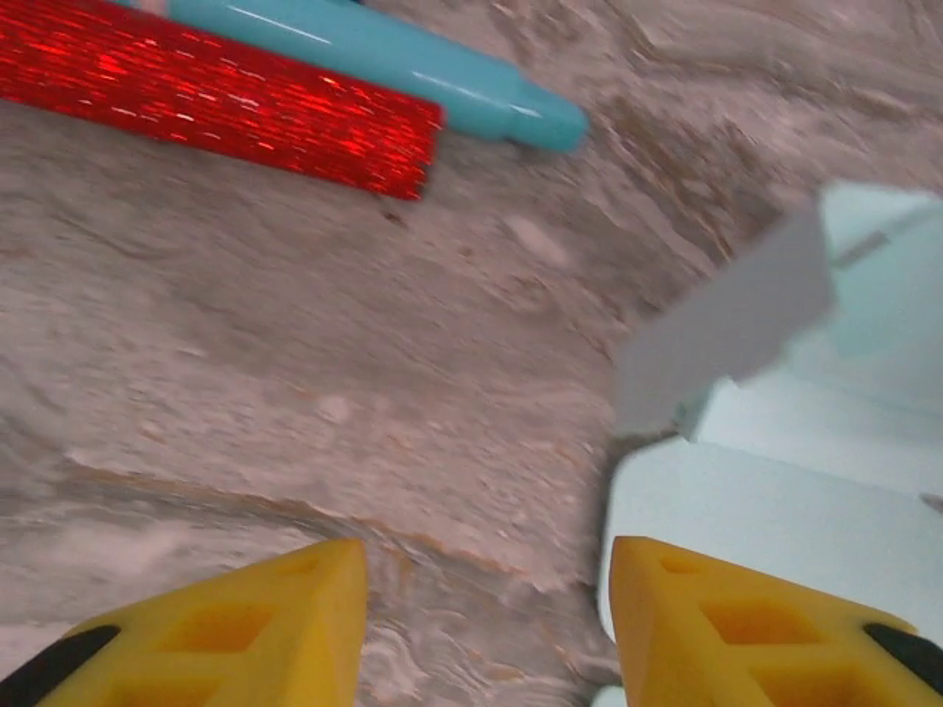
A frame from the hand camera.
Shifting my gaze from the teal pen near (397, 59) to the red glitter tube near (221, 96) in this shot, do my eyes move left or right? left
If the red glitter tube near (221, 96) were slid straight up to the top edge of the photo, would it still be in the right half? no
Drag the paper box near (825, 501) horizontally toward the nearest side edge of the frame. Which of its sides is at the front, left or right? right
